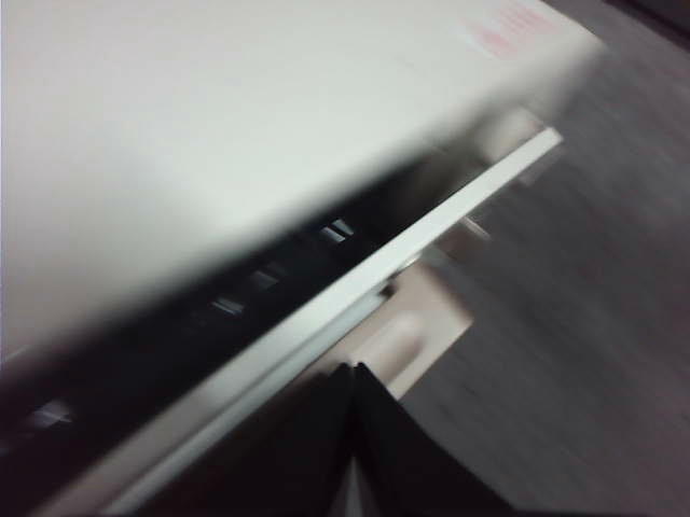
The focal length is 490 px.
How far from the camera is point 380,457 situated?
7.8 centimetres

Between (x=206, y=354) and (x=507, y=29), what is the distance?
0.531 ft

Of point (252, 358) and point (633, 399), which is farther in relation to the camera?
point (633, 399)

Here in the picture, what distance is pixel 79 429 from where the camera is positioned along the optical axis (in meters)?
0.123

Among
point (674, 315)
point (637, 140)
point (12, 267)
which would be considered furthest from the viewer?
point (637, 140)

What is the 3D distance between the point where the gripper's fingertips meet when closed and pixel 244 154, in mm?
65

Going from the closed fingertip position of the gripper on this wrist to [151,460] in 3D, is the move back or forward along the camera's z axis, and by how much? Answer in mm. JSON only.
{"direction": "back", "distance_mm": 26}

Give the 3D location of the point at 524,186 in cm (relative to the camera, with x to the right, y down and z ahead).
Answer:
(15.5, -6.6, 44.6)

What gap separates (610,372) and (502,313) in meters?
0.085

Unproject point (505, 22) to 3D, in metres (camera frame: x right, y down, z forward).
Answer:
(0.059, -0.093, 0.192)

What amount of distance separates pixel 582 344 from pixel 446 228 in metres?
0.267

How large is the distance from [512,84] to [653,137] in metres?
0.421

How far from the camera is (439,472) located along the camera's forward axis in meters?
0.073

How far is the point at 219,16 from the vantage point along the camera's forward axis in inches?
6.32

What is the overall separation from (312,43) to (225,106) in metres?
0.042

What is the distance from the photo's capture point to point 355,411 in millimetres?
107

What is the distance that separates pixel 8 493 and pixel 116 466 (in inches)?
1.70

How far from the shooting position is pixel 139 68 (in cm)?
14.0

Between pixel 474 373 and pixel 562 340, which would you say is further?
pixel 562 340

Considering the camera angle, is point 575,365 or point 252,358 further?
point 575,365

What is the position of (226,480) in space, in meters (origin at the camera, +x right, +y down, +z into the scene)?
(-0.019, 0.034, 0.075)

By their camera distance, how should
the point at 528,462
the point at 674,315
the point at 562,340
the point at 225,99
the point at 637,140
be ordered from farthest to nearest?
the point at 637,140 > the point at 674,315 > the point at 562,340 > the point at 528,462 > the point at 225,99

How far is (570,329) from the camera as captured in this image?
37.0 cm

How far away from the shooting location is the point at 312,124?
0.140 metres

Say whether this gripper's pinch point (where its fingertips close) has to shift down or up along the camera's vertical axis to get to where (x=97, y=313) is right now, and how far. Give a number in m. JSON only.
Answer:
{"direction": "up", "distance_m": 0.018}

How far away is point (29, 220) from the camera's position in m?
0.108

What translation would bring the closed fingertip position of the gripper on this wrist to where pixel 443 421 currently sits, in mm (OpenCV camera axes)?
(57, 74, 190)
